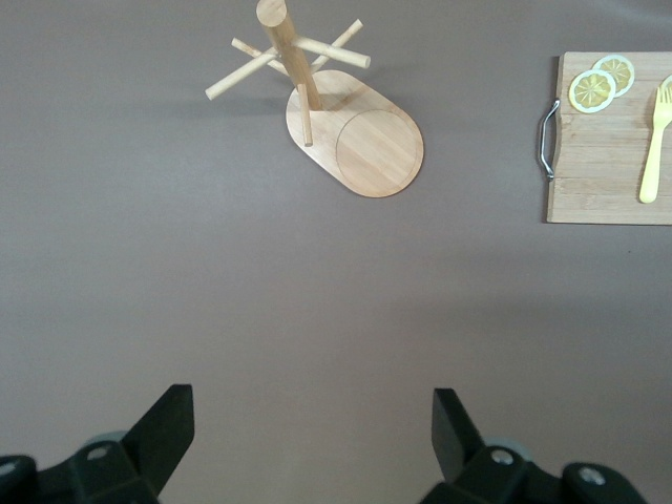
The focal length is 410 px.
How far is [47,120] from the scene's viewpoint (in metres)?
0.627

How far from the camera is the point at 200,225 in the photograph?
0.635m

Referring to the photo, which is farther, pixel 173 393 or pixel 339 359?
pixel 339 359

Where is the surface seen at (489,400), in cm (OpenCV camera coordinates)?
(24.0, 22.9, 64.5)

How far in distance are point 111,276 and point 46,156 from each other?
0.211 m

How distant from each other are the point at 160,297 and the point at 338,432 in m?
0.362

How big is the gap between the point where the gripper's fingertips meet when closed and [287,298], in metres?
0.483

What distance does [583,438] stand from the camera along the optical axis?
25.37 inches

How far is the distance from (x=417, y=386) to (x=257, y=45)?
578 millimetres

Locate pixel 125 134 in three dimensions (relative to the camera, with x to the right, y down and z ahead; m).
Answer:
(-0.330, -0.188, 0.625)

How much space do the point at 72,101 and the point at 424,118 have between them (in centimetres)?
53.9

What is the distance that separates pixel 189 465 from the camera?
683mm

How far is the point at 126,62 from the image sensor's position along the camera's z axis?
0.612m

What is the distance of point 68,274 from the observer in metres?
0.654

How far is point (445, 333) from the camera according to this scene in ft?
2.087

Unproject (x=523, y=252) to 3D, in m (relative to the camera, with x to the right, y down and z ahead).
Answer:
(0.280, -0.006, 0.616)

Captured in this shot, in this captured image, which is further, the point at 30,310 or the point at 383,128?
the point at 30,310

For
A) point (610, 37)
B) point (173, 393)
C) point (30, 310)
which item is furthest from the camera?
point (30, 310)

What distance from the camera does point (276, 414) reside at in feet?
2.181

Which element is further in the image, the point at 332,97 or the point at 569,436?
the point at 569,436

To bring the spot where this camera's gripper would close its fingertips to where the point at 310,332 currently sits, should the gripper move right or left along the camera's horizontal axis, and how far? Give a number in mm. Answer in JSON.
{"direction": "left", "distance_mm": 36}

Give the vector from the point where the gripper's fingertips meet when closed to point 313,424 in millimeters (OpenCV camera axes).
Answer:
(-32, 213, 500)

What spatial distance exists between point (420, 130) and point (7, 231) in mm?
672

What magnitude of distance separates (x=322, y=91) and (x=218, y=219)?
24.9 cm

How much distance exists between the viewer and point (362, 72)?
0.598 metres

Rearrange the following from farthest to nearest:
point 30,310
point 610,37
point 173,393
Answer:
1. point 30,310
2. point 610,37
3. point 173,393

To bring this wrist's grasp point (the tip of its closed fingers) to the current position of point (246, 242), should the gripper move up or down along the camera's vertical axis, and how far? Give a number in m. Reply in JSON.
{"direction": "up", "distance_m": 0.085}
